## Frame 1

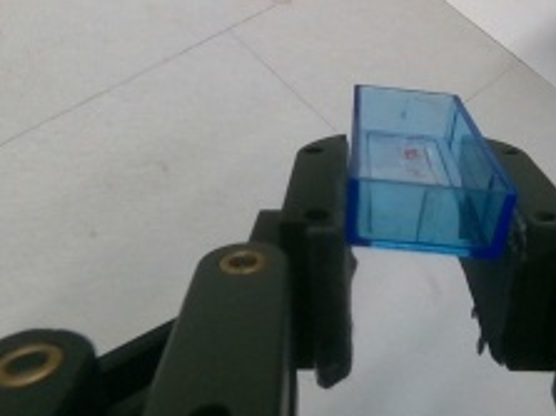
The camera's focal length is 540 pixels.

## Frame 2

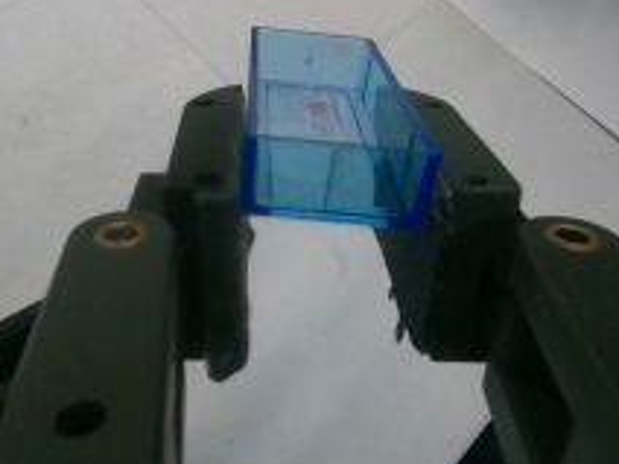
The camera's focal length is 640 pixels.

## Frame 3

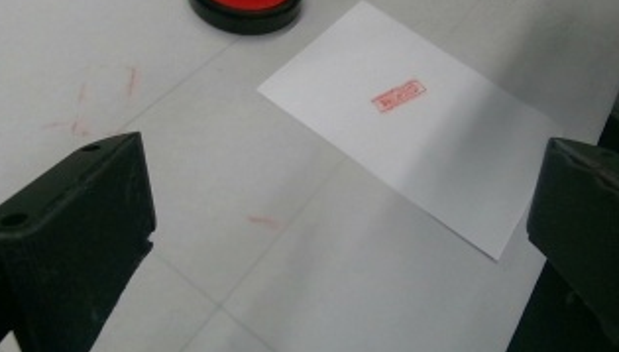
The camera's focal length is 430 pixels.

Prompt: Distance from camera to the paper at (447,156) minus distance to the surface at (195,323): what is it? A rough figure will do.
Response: The paper at (447,156) is 60 millimetres farther back.

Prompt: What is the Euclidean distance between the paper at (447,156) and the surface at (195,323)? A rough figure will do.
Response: I get 149 millimetres.

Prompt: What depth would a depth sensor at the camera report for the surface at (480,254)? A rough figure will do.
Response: Its depth is about 200 millimetres.

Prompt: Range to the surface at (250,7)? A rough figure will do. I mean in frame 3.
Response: About 243 millimetres from the camera.

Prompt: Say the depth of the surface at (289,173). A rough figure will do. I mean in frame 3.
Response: The depth is 207 millimetres.

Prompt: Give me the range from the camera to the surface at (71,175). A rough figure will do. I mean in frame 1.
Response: It's 204 millimetres away.

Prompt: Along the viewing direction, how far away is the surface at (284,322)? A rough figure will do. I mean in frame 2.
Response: About 180 millimetres from the camera.

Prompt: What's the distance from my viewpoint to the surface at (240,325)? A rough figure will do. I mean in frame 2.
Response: Maybe 88 millimetres.

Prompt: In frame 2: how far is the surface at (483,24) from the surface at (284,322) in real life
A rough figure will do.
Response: Best guess: 147 millimetres.

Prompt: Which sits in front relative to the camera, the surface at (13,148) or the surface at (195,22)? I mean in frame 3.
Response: The surface at (13,148) is closer.

